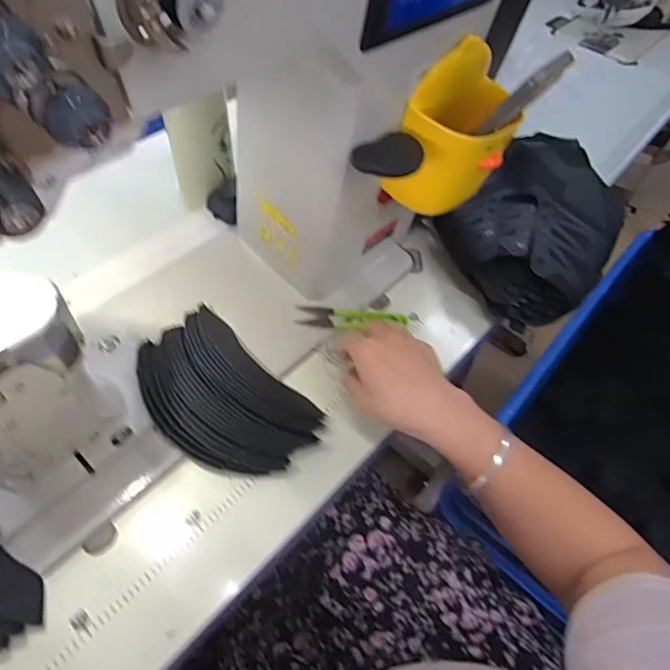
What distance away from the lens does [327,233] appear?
46.9cm

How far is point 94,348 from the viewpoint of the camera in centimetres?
48.8

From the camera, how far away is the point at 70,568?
0.401 m

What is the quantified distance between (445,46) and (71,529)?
47.5 cm

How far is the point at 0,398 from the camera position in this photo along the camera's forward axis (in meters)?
0.319

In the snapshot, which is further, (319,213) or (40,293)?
(319,213)

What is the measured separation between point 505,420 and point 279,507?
1.247 ft

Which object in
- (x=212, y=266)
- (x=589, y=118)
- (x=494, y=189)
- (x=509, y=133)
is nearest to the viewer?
(x=509, y=133)

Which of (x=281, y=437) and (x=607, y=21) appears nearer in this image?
(x=281, y=437)

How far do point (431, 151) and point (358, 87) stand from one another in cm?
9.5

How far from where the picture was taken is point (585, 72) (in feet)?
3.376

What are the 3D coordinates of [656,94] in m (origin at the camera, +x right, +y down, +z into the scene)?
(0.605, -0.454, 0.934)

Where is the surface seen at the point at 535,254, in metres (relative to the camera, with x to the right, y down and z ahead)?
(0.216, -0.088, 0.545)

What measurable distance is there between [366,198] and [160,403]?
10.33 inches

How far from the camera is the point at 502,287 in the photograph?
54.6 cm

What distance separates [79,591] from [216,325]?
0.246 meters

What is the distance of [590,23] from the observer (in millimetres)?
1076

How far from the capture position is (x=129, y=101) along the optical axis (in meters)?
0.227

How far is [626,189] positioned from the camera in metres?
1.723

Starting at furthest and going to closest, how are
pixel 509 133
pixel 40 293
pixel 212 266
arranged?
1. pixel 212 266
2. pixel 509 133
3. pixel 40 293

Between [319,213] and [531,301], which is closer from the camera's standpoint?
[319,213]

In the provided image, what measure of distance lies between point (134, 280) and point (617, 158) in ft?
2.854

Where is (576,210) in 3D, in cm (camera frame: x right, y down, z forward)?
(27.0, -14.0, 56.0)
